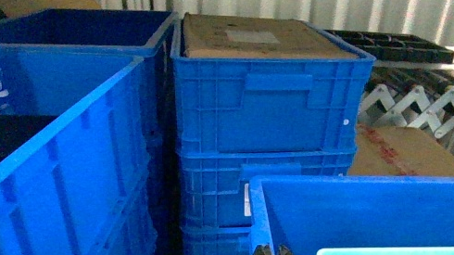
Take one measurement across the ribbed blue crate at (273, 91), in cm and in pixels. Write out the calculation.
True size: about 29.9 cm
Edge pixels: (176, 89), (361, 94)
Size in the image = sqrt((361 - 176)^2 + (94 - 89)^2) = 185 px
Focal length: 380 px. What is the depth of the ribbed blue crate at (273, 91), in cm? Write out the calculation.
Depth = focal length * true size / size in the image = 380 * 29.9 / 185 = 61.4 cm
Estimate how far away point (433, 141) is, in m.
1.026
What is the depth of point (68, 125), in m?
0.321
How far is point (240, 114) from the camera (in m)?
0.596
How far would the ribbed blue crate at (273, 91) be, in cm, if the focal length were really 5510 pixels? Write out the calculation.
Depth = focal length * true size / size in the image = 5510 * 29.9 / 185 = 890.5 cm
